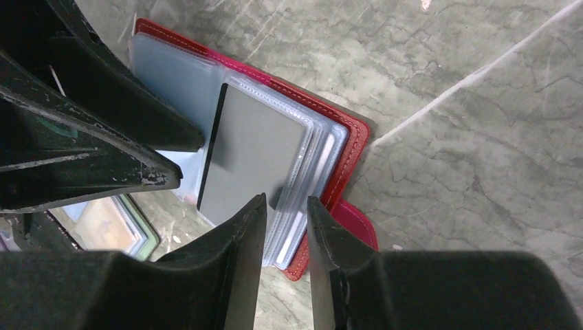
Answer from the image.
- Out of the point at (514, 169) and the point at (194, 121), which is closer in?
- the point at (514, 169)
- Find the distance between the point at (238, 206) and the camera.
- 172 mm
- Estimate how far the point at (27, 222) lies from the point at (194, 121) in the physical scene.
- 367 mm
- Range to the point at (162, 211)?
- 235 mm
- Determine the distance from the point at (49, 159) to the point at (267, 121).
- 101 mm
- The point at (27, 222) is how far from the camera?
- 380 mm
